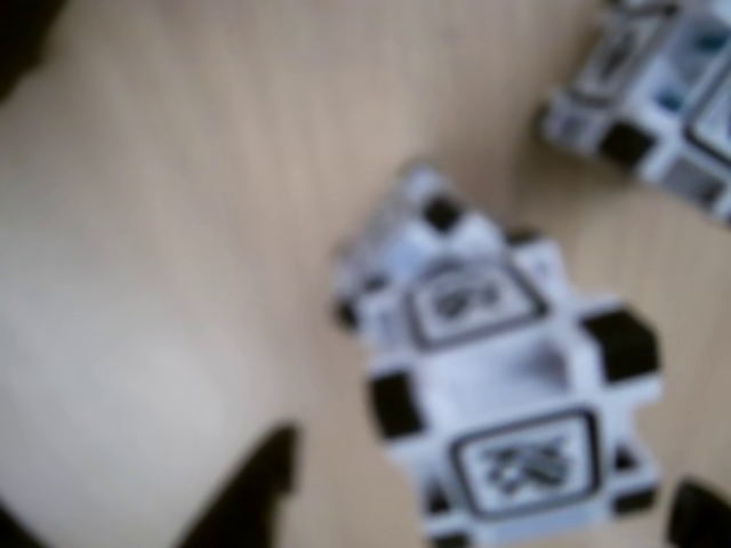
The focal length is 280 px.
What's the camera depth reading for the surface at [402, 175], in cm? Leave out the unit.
13.2

